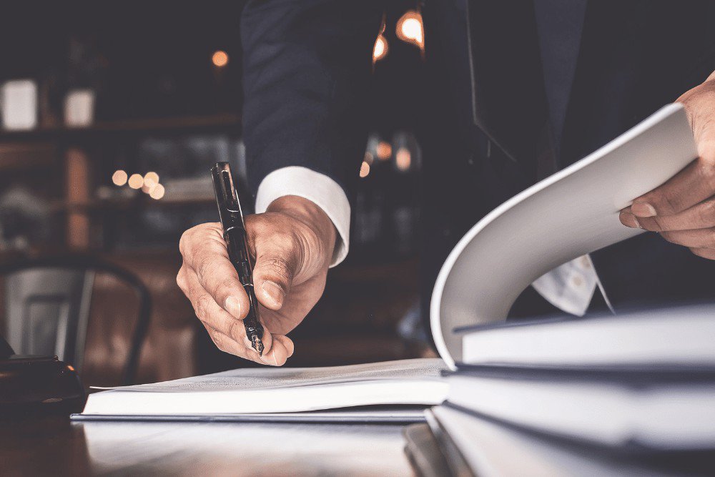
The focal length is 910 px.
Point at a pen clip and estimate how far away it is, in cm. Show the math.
Position in the image: (227, 197)
Edges: (218, 162), (233, 227)
Size in the image = sqrt((233 - 218)**2 + (227 - 162)**2) = 67 px
Physical size ~ 4.4 cm
Depth = focal length * physical size / size in the image = 910 * 4.4 / 67 = 59.8 cm
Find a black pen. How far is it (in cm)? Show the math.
Position in the image: (238, 247)
Edges: (219, 162), (261, 355)
Size in the image = sqrt((261 - 219)**2 + (355 - 162)**2) = 198 px
Physical size ~ 12.7 cm
Depth = focal length * physical size / size in the image = 910 * 12.7 / 198 = 58.4 cm
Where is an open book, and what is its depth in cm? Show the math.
Position in the image: (459, 289)
Edges: (86, 413), (695, 151)
Size in the image = sqrt((695 - 86)**2 + (413 - 151)**2) = 663 px
Physical size ~ 36.6 cm
Depth = focal length * physical size / size in the image = 910 * 36.6 / 663 = 50.2 cm
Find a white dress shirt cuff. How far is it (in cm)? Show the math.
Position in the image: (313, 194)
Edges: (271, 172), (349, 227)
Size in the image = sqrt((349 - 271)**2 + (227 - 172)**2) = 95 px
Physical size ~ 7.7 cm
Depth = focal length * physical size / size in the image = 910 * 7.7 / 95 = 73.8 cm
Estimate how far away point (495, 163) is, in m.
0.809
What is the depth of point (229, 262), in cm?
57.8
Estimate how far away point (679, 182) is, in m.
0.525
